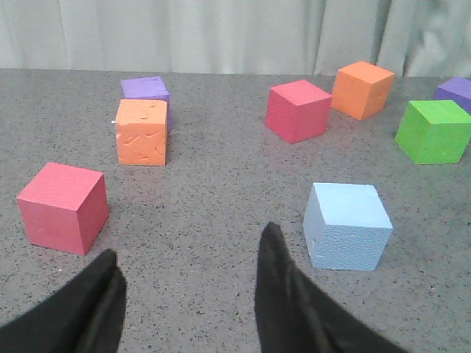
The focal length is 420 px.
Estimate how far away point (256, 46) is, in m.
0.735
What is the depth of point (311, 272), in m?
0.406
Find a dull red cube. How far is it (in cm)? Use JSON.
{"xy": [63, 207], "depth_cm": 38.0}
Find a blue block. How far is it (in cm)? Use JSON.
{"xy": [348, 226], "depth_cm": 37.3}
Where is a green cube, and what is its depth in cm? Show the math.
Position in the image: (433, 134)
Endpoints: (432, 101), (432, 163)
Span in the image = 163 - 101 = 62 px
True span ≈ 8.1 cm
Depth = focal length · true span / span in the image = 420 · 8.1 / 62 = 54.9 cm
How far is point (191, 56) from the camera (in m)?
0.747
